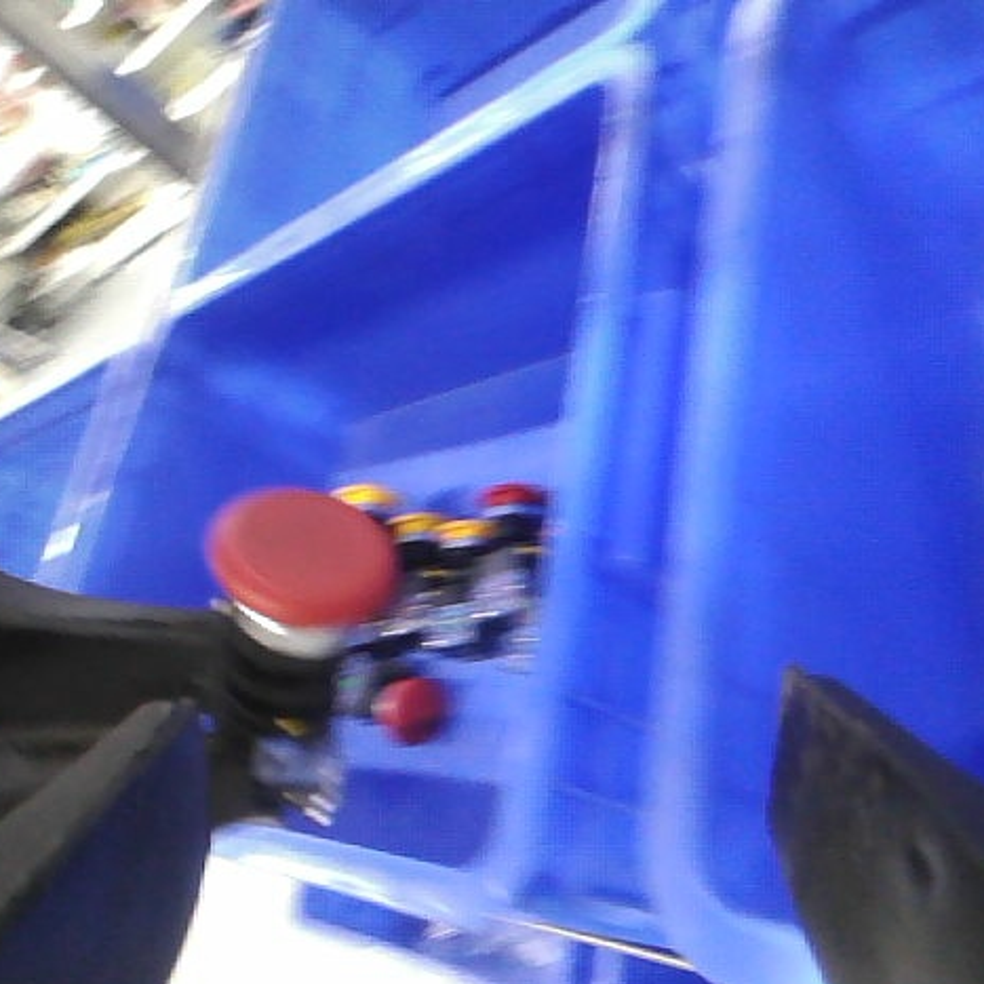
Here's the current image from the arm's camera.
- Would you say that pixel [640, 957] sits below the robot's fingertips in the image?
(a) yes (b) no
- a
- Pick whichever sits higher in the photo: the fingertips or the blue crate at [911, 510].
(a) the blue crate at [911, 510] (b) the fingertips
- a
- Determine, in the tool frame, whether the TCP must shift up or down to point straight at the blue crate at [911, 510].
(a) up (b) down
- b
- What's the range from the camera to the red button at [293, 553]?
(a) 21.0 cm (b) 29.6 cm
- a
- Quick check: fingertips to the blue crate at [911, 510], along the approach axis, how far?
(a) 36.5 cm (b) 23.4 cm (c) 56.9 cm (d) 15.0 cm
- b
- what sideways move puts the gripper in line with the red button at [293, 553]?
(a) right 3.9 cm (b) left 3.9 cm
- b
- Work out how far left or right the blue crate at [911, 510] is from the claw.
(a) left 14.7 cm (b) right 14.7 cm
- b
